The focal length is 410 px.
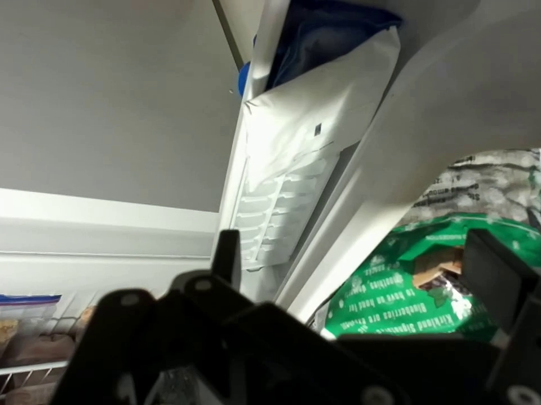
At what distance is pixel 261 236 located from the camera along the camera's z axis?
590 mm

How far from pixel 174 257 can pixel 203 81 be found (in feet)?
1.494

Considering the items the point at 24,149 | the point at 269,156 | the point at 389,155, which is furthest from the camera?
the point at 24,149

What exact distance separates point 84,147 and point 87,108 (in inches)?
3.64

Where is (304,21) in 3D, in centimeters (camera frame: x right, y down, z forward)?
(2.6, -13.9, 31.7)

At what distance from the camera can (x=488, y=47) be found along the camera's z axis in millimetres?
161

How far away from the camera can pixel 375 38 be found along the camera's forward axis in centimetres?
31.9

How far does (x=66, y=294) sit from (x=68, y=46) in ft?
1.497

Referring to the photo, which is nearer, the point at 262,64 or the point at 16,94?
the point at 262,64

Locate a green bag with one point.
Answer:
[407,301]

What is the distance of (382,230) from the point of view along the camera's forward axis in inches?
8.17

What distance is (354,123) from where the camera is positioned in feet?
1.282

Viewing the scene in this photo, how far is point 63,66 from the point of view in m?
0.743

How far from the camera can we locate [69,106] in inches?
27.28

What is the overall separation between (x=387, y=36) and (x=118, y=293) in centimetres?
29.3

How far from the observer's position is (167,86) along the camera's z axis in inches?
34.63

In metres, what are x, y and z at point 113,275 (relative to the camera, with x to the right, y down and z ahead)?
(-0.264, 0.123, 0.700)

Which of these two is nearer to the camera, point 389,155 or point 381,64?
point 389,155
